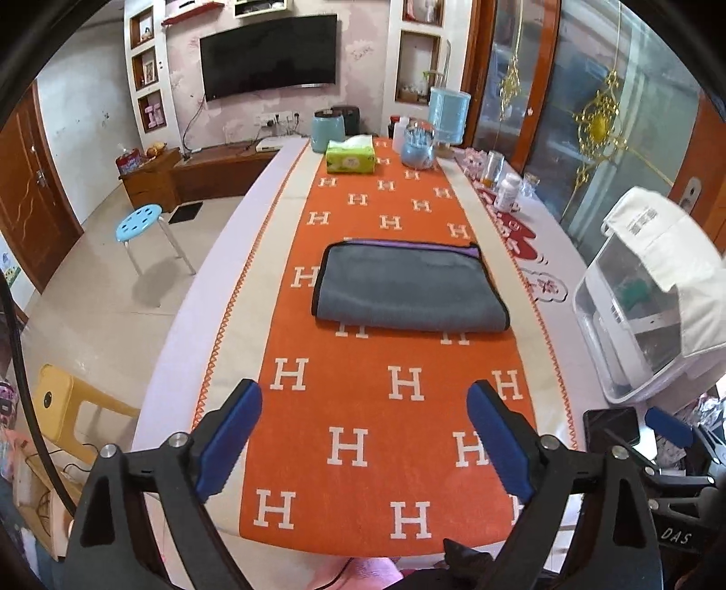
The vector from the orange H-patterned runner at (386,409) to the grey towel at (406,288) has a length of 0.192 meters.
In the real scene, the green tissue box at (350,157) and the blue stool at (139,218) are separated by 1.234 meters, point to point.
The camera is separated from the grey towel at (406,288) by 0.434 meters.
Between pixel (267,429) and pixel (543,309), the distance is 0.492 meters.
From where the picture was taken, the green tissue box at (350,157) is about 0.671 meters away.
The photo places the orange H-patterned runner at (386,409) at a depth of 0.325 meters.
